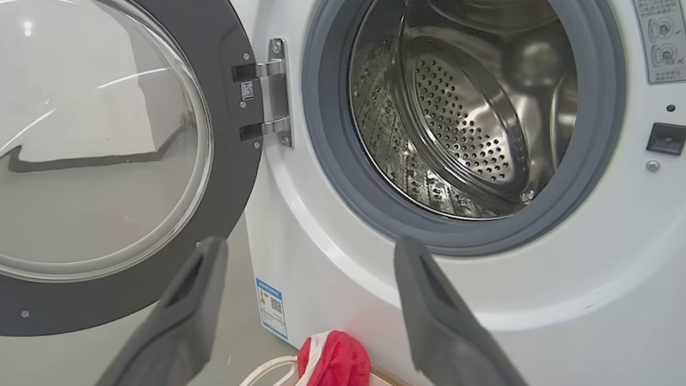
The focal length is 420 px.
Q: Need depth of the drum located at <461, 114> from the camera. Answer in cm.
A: 80.7 cm
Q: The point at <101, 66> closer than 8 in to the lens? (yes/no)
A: no
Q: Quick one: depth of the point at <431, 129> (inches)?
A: 33.4 in
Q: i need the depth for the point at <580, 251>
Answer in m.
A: 0.396 m
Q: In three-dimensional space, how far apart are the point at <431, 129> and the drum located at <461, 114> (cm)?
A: 6.3 cm
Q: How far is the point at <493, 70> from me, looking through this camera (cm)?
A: 74.8 cm
